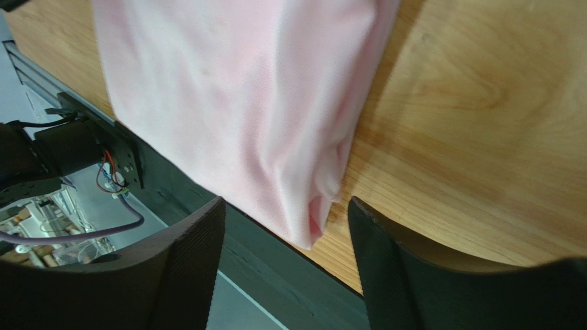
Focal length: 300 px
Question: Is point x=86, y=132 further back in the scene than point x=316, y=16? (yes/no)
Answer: yes

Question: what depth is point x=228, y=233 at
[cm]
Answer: around 30.6 centimeters

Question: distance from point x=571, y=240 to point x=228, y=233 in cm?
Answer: around 26.1 centimeters

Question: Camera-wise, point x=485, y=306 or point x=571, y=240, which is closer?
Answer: point x=485, y=306

